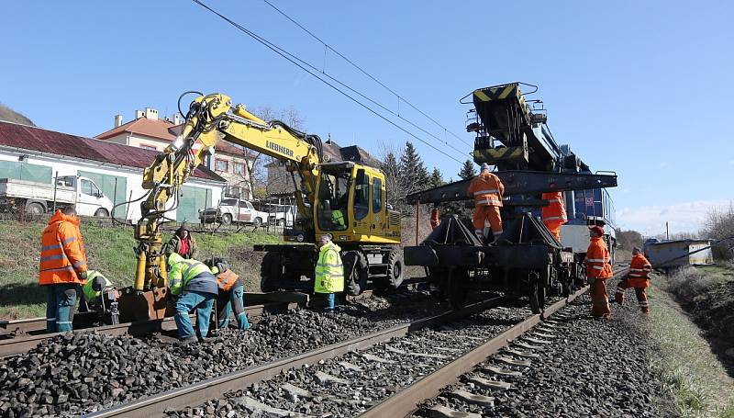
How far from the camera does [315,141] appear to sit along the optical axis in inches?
459

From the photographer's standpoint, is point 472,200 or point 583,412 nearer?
point 583,412

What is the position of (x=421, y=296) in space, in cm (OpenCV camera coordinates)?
(131, 209, 1217)

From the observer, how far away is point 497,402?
14.2 feet

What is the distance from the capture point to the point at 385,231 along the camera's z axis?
12.2 meters

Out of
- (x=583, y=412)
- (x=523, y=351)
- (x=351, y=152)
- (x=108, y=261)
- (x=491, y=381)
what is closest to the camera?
(x=583, y=412)

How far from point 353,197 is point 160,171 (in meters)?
4.39

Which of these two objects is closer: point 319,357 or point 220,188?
point 319,357

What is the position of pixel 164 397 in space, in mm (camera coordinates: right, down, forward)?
(-1557, 1448, 3914)

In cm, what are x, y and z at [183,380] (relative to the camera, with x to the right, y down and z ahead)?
(-174, 162, 482)

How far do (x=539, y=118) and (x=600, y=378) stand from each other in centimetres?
666

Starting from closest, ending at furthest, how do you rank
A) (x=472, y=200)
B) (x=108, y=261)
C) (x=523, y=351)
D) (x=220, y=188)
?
(x=523, y=351), (x=472, y=200), (x=108, y=261), (x=220, y=188)

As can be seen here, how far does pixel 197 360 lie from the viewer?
5434 millimetres

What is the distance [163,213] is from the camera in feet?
25.2

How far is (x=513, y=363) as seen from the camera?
5672 mm

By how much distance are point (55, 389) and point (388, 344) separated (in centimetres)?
374

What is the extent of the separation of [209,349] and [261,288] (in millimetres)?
5434

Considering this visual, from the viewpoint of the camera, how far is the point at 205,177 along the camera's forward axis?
28.0m

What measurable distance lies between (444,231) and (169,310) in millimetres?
4867

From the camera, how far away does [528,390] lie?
4590 millimetres

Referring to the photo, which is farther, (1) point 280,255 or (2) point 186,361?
(1) point 280,255

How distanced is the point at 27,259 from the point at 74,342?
877 centimetres

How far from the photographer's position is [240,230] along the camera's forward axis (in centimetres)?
2005
